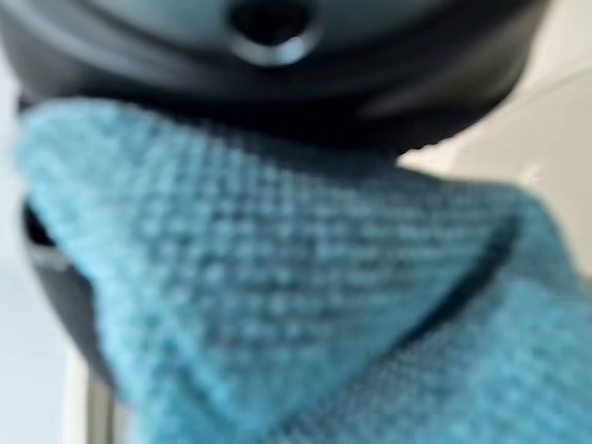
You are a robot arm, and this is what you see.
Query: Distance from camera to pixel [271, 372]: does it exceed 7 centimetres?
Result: No.
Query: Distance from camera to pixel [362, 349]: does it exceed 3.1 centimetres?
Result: Yes.
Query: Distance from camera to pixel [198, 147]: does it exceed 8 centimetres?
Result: No.
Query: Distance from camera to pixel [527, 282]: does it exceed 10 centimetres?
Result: No.
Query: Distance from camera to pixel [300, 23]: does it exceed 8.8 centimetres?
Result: No.
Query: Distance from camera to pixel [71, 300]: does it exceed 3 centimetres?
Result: Yes.
